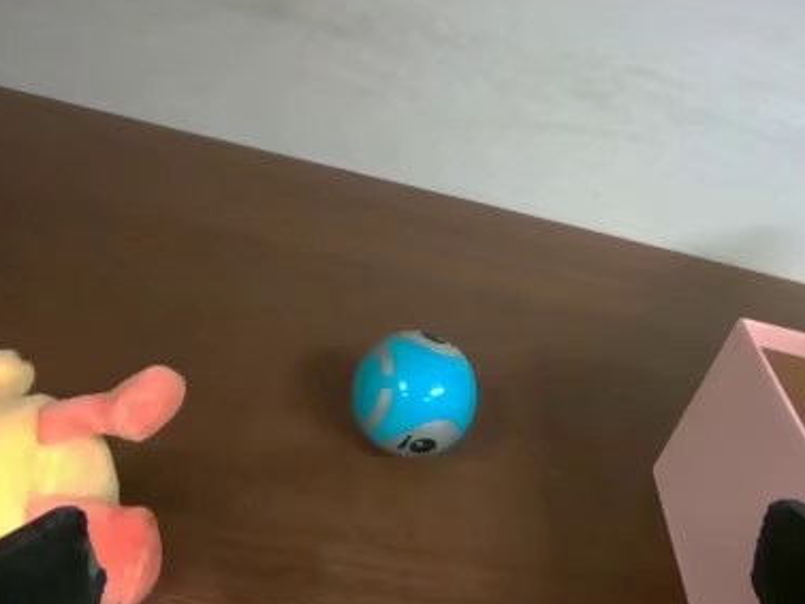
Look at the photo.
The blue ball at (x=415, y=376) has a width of six centimetres.
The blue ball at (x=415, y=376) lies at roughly thirty-one centimetres from the camera.
